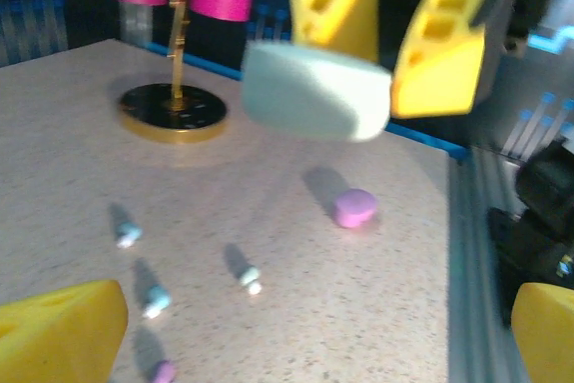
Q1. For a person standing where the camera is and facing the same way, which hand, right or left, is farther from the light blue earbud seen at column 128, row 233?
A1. right

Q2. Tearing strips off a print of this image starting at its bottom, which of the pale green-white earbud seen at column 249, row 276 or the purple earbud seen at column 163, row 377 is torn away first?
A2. the purple earbud

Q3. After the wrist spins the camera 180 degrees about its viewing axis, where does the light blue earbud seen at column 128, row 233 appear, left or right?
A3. right

